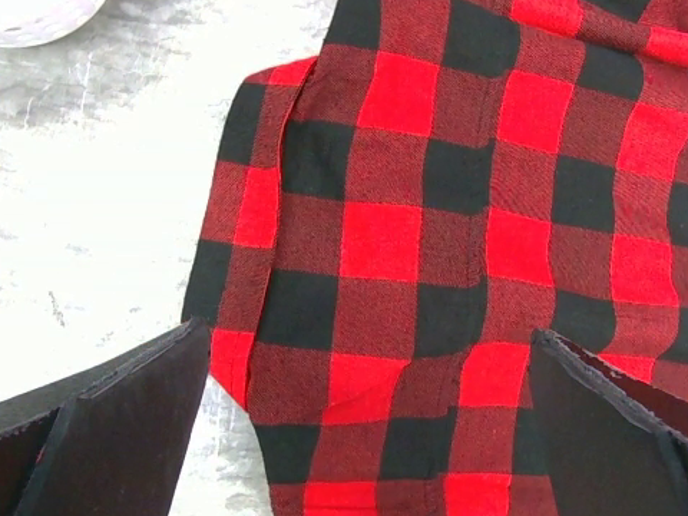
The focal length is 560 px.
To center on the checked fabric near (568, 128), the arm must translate right.
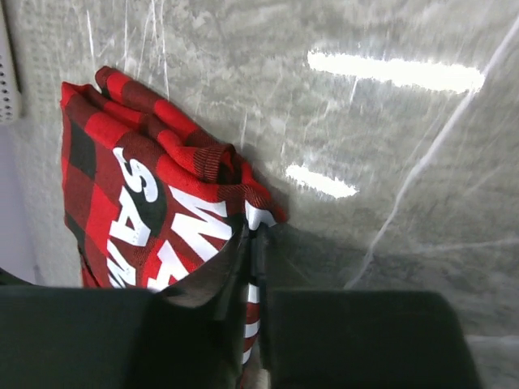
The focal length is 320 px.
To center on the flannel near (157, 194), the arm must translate left.
